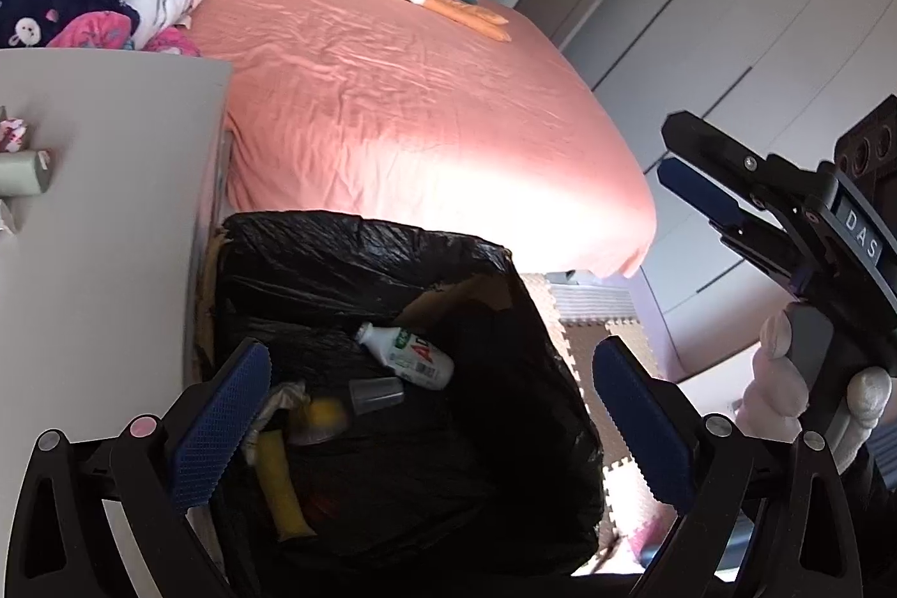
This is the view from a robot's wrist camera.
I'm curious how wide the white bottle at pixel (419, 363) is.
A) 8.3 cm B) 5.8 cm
B)
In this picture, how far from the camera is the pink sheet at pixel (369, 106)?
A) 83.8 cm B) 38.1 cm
A)
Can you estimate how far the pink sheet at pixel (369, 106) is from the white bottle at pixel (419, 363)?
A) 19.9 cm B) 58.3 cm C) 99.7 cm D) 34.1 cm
B)
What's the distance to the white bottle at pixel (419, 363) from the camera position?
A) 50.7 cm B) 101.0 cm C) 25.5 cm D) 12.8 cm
A)
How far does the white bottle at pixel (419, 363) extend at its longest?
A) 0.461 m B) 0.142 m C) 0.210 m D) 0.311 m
B)
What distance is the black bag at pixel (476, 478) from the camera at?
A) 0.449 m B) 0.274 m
A)
